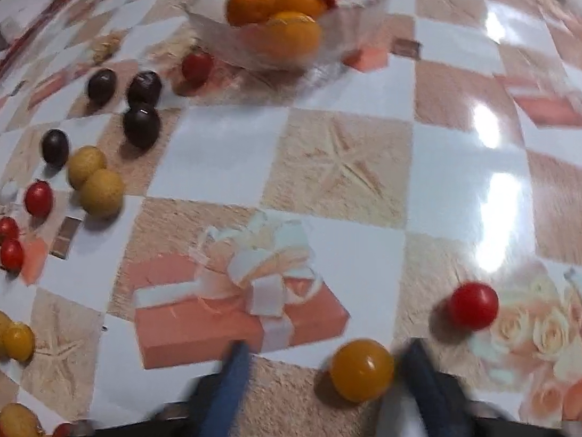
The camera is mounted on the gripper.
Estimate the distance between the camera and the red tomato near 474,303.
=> 4.4 inches
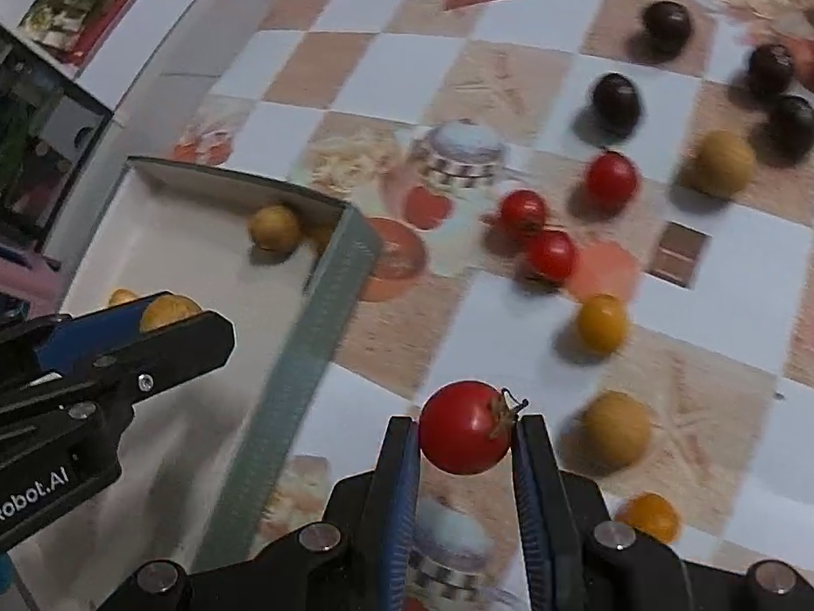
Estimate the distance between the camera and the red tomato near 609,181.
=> 8.1 inches
